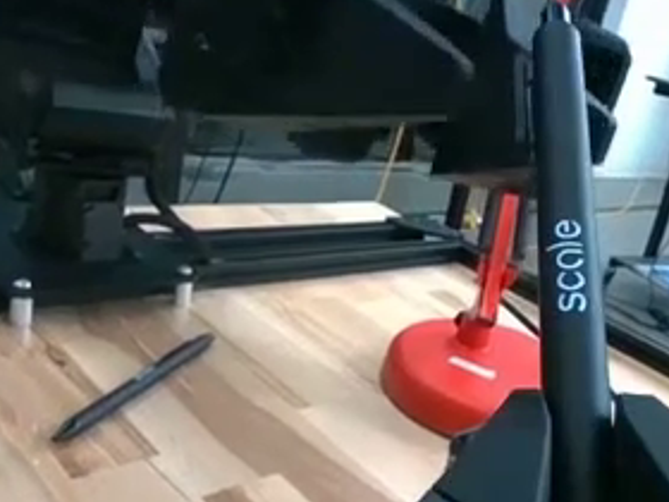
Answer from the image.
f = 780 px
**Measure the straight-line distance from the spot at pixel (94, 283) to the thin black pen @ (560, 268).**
My estimate is 48.4 cm.

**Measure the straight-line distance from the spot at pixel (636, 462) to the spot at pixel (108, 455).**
My estimate is 37.2 cm.

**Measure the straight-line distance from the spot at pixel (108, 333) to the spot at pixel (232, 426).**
My estimate is 12.7 cm.

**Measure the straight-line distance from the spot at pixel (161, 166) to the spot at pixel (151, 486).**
My estimate is 25.3 cm.

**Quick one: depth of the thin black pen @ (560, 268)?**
I'd say 10.4 cm.

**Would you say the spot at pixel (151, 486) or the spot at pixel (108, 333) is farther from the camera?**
That's the spot at pixel (108, 333).

